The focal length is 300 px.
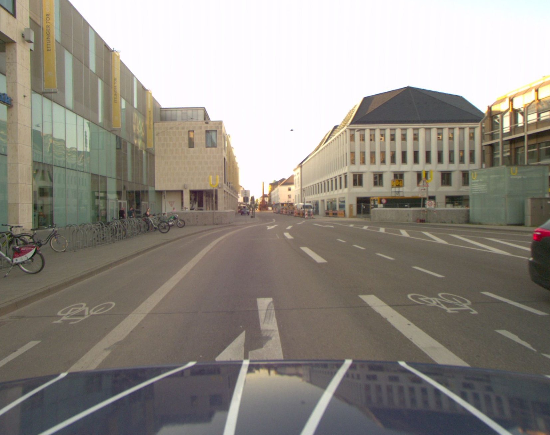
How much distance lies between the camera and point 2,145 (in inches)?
603

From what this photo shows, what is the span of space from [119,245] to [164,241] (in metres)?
1.99

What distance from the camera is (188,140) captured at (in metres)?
42.2

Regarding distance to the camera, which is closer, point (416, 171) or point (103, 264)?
point (103, 264)

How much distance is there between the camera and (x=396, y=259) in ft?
29.4

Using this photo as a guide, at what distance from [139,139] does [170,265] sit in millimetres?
32224

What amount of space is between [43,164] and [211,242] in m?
14.0

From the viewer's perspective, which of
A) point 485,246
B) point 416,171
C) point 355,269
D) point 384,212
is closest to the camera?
point 355,269

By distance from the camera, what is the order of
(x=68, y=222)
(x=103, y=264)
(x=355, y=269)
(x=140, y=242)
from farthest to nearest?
(x=68, y=222) > (x=140, y=242) > (x=103, y=264) > (x=355, y=269)

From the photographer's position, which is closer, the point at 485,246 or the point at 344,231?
the point at 485,246

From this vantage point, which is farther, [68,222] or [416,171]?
[416,171]

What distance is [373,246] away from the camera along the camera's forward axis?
11.4m

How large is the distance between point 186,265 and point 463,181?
1893 inches

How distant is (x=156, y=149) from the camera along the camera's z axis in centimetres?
4187

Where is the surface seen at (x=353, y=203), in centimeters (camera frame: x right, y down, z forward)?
(1086, -206, 4467)

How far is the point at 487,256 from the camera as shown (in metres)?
9.00

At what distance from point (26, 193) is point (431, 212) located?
26933 mm

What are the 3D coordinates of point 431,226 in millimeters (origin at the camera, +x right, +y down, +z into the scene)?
(10505, 619, 21985)

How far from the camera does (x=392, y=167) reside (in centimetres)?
4507

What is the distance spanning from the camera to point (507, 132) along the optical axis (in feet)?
118

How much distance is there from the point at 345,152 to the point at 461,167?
1618 cm

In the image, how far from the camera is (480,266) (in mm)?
7873

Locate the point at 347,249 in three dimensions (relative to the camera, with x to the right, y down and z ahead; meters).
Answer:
(2.44, 1.10, 10.91)
